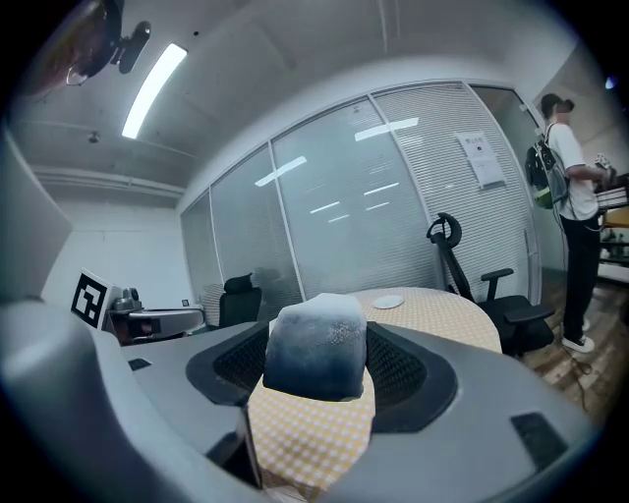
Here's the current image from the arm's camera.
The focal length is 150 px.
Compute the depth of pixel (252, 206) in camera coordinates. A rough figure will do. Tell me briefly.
About 142 cm from the camera.
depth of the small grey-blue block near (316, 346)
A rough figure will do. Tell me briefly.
The camera is 8 cm from the small grey-blue block near (316, 346).
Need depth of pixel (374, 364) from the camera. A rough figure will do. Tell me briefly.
Around 7 cm.
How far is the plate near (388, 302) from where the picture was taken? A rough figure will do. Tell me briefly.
The camera is 65 cm from the plate near (388, 302).
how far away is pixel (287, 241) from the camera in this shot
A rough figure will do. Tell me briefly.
Depth: 129 cm.
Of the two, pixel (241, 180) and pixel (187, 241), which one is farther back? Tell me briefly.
Pixel (187, 241).
